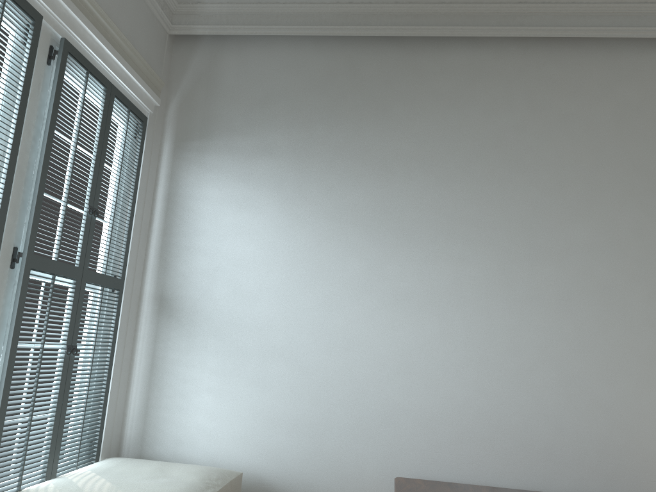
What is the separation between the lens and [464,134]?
3347 millimetres

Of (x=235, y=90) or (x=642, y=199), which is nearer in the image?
(x=642, y=199)

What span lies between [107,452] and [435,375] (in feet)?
6.06

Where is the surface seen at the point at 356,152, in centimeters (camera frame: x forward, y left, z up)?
(340, -17, 56)

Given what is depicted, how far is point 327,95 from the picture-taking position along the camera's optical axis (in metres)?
3.49

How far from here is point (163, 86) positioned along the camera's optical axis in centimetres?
357

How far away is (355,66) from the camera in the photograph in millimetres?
3511

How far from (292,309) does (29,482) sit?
1507mm

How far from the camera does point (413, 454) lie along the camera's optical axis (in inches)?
120

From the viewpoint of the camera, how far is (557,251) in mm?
3159

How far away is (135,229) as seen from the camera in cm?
331

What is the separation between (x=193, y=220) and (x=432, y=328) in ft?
5.08

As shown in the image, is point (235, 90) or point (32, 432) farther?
point (235, 90)

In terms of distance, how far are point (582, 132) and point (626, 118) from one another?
26 centimetres

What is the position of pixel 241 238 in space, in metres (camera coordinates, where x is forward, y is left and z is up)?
(3.38, 0.52, 0.04)

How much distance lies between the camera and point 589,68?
3339 mm

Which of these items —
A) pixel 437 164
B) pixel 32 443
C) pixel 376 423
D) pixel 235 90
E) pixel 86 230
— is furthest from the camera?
pixel 235 90

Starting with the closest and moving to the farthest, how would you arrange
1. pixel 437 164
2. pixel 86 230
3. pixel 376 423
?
pixel 86 230
pixel 376 423
pixel 437 164

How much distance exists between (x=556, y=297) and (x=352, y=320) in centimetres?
113

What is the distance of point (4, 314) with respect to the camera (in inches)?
90.3

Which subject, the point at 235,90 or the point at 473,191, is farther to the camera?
the point at 235,90

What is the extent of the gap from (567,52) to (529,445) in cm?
226

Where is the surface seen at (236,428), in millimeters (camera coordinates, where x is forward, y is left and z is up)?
(3174, 514, -1018)
